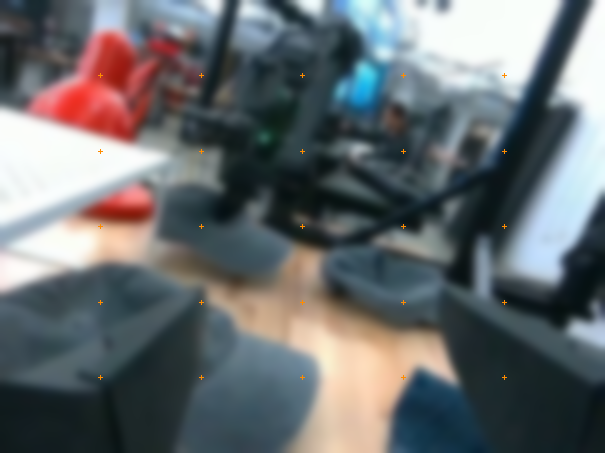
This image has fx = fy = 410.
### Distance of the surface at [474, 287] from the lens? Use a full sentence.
Along the camera's viewing axis, the surface at [474, 287] is 28.5 inches out.

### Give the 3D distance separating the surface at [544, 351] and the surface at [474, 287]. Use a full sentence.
The actual distance between the surface at [544, 351] and the surface at [474, 287] is close to 27.9 inches.

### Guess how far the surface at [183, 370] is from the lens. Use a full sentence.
From the lens, the surface at [183, 370] is about 3.5 inches away.

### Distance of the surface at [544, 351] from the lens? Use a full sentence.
From where the picture was taken, the surface at [544, 351] is about 2.8 inches away.

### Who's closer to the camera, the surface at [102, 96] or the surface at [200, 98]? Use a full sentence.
From the camera's viewpoint, the closer of the surface at [102, 96] and the surface at [200, 98] is the surface at [102, 96].

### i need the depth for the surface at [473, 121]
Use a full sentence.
The range from the camera to the surface at [473, 121] is 160.8 inches.

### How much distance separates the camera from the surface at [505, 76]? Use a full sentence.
From the lens, the surface at [505, 76] is about 153.5 inches away.

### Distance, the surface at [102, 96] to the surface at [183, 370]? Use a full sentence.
A straight line from the surface at [102, 96] to the surface at [183, 370] would be 20.5 inches long.

